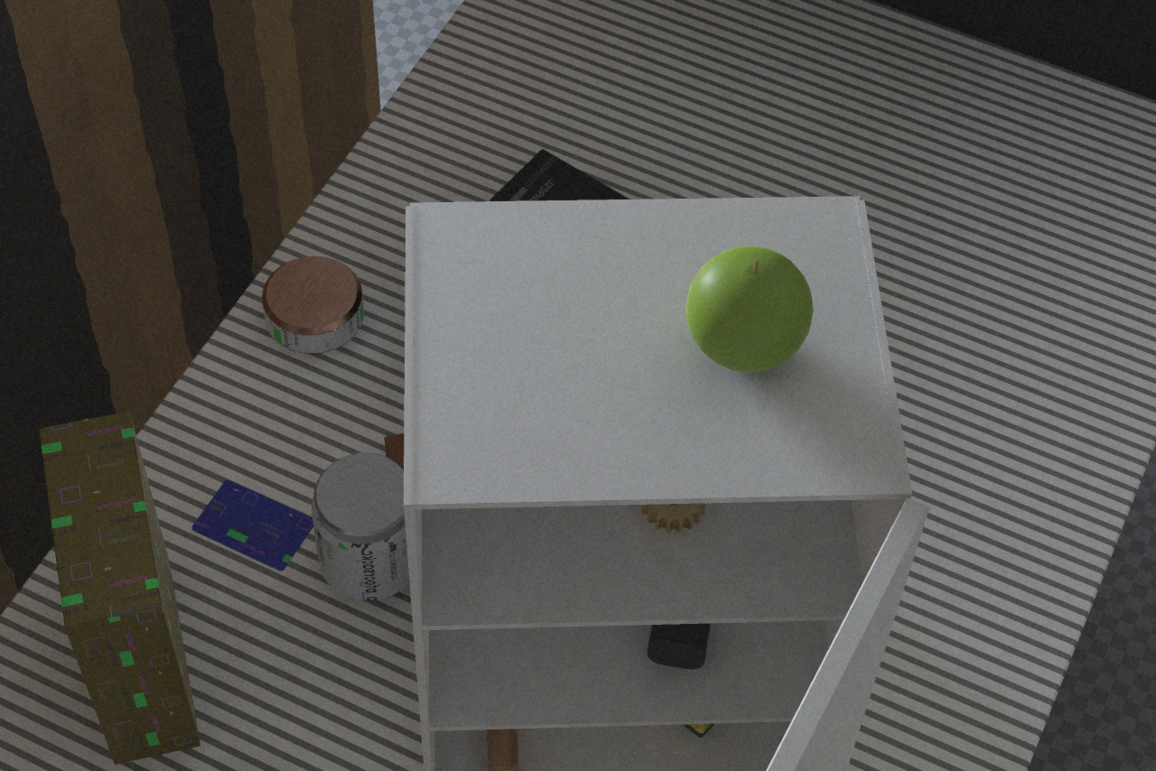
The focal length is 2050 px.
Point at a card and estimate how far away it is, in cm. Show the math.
Location: (254, 524)
Edge pixels: (208, 503), (299, 546)
Apparent size = √((299 − 208)² + (546 − 503)²) = 101 px
Real size ≈ 8.4 cm
Distance = focal length × real size ÷ apparent size = 2050 × 8.4 ÷ 101 = 170.5 cm
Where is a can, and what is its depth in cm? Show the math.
Location: (312, 304)
Edge pixels: (264, 310), (362, 298)
Apparent size = √((362 − 264)² + (310 − 298)²) = 99 px
Real size ≈ 8.3 cm
Distance = focal length × real size ÷ apparent size = 2050 × 8.3 ÷ 99 = 171.9 cm
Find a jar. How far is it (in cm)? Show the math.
Location: (361, 526)
Edge pixels: (355, 454), (363, 600)
Apparent size = √((363 − 355)² + (600 − 454)²) = 146 px
Real size ≈ 11.7 cm
Distance = focal length × real size ÷ apparent size = 2050 × 11.7 ÷ 146 = 164.3 cm
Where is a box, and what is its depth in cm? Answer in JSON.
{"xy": [117, 587], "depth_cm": 136.7}
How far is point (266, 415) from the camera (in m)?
1.708
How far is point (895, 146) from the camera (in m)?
1.904
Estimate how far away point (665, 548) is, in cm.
130.8
